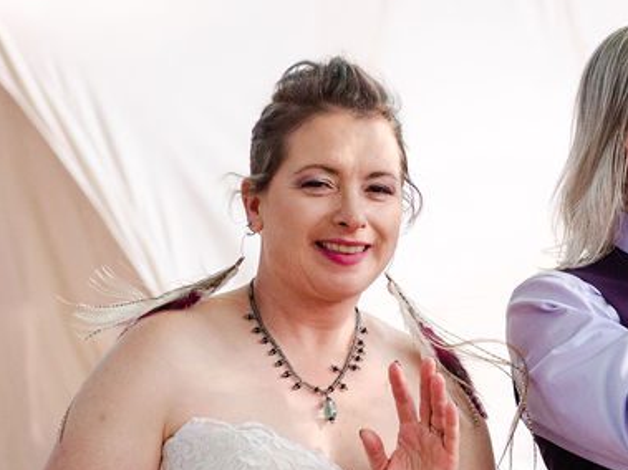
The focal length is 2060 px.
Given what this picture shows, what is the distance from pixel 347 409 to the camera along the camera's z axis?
2.89 meters

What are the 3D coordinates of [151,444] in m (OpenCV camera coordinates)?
(-0.22, 0.28, 2.78)

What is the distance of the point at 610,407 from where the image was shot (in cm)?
271

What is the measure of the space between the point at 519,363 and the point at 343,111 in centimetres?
43

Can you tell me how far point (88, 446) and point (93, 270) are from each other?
3.78 m

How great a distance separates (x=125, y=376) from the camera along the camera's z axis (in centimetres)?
281

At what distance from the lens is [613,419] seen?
270cm

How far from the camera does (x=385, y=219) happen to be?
2862 mm

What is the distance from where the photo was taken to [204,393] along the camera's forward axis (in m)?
2.82

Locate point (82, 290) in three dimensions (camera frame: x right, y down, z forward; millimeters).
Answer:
(-724, 176, 6581)

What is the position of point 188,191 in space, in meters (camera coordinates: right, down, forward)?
(-0.38, -0.13, 6.30)

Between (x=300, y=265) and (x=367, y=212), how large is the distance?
0.12 meters

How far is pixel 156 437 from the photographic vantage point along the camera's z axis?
9.14ft

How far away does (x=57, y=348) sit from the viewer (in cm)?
669

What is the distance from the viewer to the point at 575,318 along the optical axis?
2.84 meters

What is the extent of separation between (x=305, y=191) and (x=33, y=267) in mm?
3969
